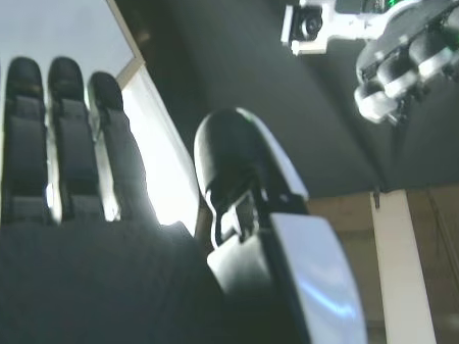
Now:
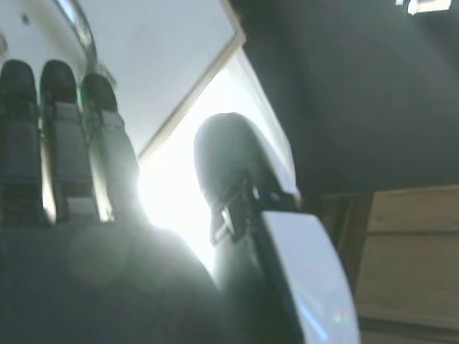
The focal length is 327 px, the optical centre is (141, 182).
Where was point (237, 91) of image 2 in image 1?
[141, 112]
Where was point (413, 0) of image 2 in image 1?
[296, 42]
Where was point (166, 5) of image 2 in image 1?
[55, 23]
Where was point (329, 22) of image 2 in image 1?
[226, 51]
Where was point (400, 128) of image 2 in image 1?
[287, 149]
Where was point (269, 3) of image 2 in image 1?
[173, 28]
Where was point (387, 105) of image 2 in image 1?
[276, 129]
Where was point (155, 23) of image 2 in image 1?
[41, 43]
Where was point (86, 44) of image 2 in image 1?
out of view
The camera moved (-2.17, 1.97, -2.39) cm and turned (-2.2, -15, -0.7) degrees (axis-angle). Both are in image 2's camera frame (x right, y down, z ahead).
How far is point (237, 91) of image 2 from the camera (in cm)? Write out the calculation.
Same point in image 1: (141, 112)
Lens distortion: small
Corrected for the turn = (141, 112) rotated by (2.2, 15, 0.7) degrees = (230, 96)
Parallax in x = 230 − 237 = -7 px, too small to triangulate
Depth by eye ≈ 69.7 cm
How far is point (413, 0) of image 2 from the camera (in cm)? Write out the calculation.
Same point in image 1: (296, 42)
Lens distortion: too large to triangulate
Depth by eye ≈ 30.7 cm
